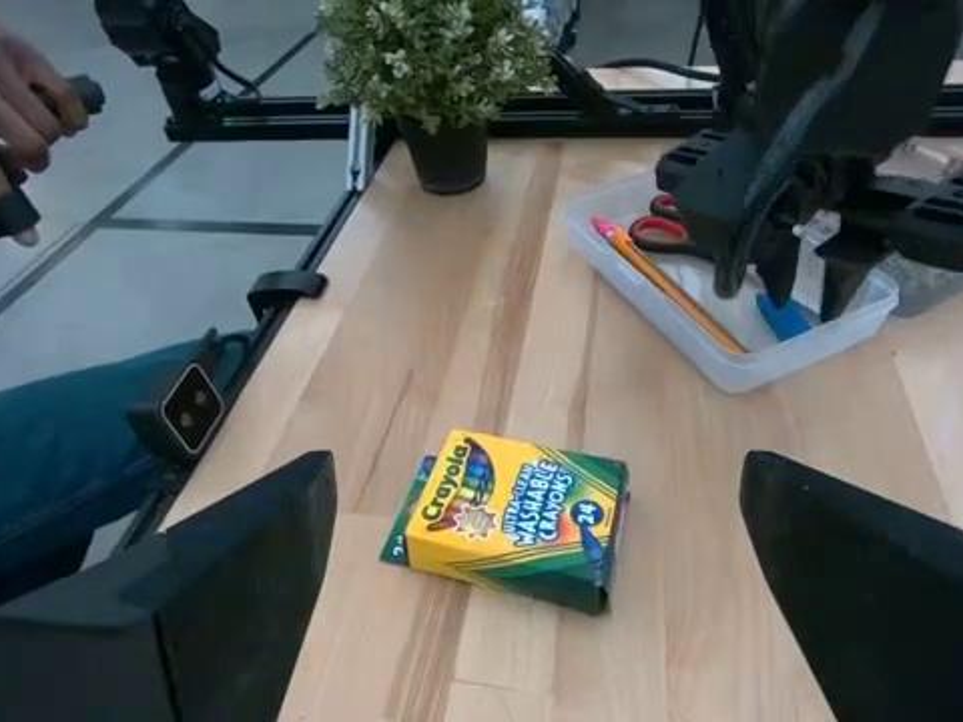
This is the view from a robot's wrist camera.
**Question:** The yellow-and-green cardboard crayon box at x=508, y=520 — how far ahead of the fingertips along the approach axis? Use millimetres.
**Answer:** 174

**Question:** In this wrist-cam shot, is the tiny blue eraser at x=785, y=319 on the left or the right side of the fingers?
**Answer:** right

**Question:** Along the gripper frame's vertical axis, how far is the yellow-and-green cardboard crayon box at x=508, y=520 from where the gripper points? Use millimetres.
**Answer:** down by 127

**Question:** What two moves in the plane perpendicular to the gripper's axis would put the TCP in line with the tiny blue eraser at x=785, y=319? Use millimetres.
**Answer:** right by 190; down by 64

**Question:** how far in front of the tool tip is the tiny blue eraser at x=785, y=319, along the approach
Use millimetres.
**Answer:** 305

